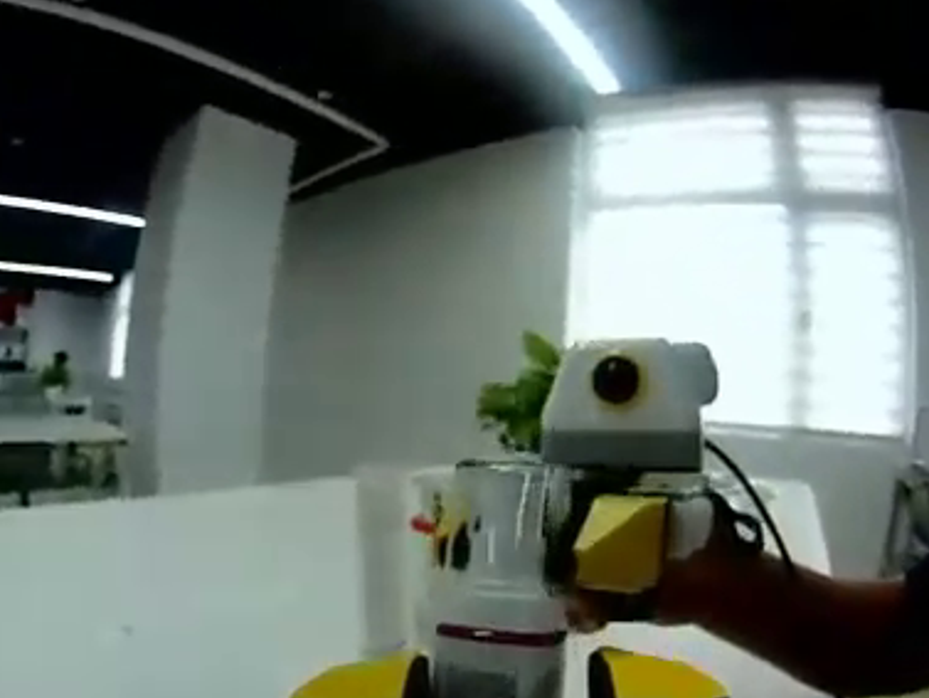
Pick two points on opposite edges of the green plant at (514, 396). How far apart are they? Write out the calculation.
Actual span ≈ 26.5 cm
Endpoints: (503, 446), (530, 331)
Span in pixels = √((530 - 503)² + (446 - 331)²) = 118 px
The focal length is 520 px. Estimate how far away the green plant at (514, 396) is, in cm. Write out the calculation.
Depth = focal length · actual span / span in pixels = 520 · 26.5 / 118 = 116.8 cm
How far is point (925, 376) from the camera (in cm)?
175.7
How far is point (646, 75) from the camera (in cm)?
245.8
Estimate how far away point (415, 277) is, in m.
3.209
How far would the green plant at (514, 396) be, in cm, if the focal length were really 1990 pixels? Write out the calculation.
Depth = focal length · actual span / span in pixels = 1990 · 26.5 / 118 = 446.9 cm
